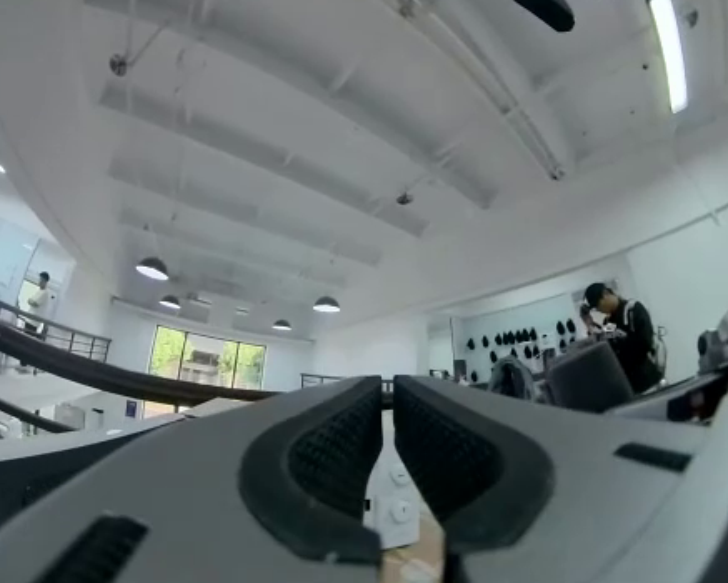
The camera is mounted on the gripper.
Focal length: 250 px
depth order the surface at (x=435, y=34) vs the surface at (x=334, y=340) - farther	The surface at (x=334, y=340)
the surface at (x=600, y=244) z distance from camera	7.5 feet
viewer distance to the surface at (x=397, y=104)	7.2 feet
